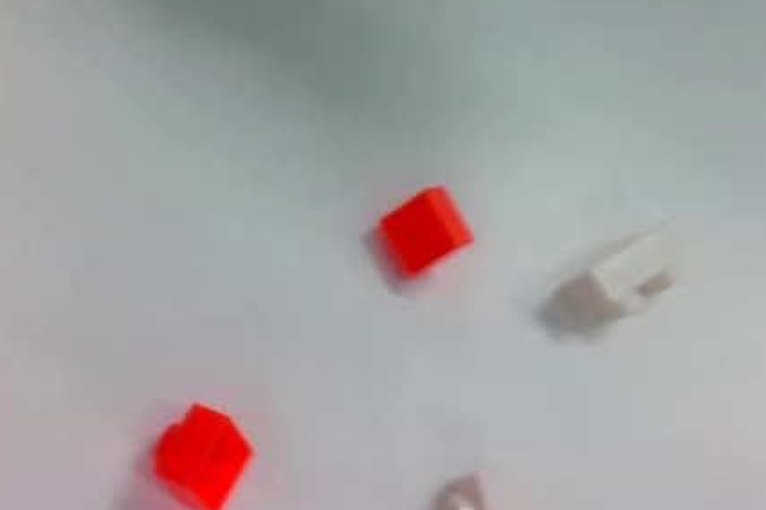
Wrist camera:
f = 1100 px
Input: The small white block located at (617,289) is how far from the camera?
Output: 25.5 cm
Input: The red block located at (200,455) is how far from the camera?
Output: 21.4 cm
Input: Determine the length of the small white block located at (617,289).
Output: 2.9 cm
